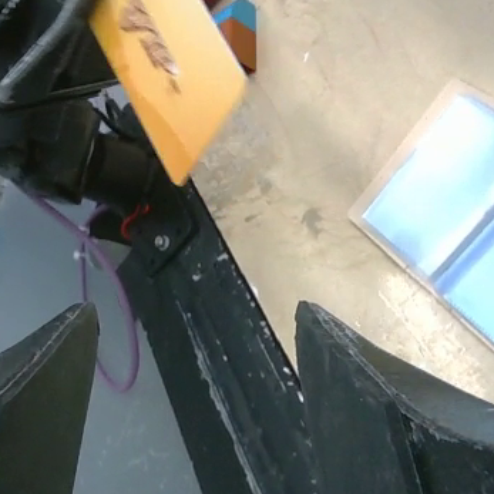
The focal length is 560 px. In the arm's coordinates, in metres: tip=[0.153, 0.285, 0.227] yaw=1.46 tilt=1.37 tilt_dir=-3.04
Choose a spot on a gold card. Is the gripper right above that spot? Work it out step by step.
Gold card: pixel (168, 54)
Going straight down, the gripper lands at: (488, 393)
Gap right in the picture ≈ 0.015 m, ignoring height (the point only appears left of the landing spot because of the viewpoint)
Gap up in the picture ≈ 0.064 m
Picture right, in the arm's axes = (cos(yaw), sin(yaw)) = (cos(1.46), sin(1.46)) = (0.111, 0.994)
Picture up, in the arm's axes = (-sin(yaw), cos(yaw)) = (-0.994, 0.111)
Move = gap right × picture right + gap up × picture up = 0.015 × (0.111, 0.994) + 0.064 × (-0.994, 0.111) = (-0.062, 0.022) m
Goal = tip + move = (0.153, 0.285) + (-0.062, 0.022) = (0.091, 0.307) m
Length of the move = √((-0.062)² + 0.022²) = 0.066 m
Lined up (within 0.02 m)? 0.066 ≥ 0.02, so no
